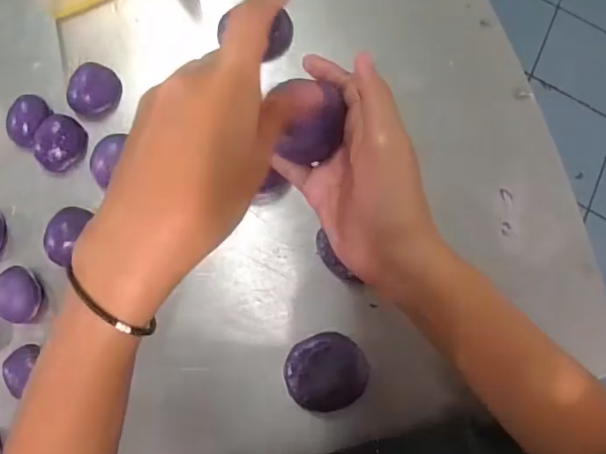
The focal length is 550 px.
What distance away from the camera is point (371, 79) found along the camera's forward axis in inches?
11.29

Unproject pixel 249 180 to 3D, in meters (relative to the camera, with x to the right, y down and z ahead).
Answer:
(-0.024, -0.021, 0.245)

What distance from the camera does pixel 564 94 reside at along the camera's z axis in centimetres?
146.6

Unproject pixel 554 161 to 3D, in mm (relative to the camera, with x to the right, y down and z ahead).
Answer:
(240, -65, 480)

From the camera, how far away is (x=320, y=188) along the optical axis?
12.98 inches

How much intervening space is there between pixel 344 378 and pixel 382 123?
244 millimetres

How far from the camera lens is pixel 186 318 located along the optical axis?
51.4cm

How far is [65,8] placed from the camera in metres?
0.58

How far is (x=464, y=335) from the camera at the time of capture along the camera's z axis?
28.4 cm

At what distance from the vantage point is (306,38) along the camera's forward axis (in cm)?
54.0

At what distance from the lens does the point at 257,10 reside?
0.24 metres

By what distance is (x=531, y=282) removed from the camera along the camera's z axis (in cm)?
46.8

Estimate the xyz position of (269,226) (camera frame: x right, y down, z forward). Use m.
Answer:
(-0.031, -0.001, 0.511)

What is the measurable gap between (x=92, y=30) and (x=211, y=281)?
0.33 meters
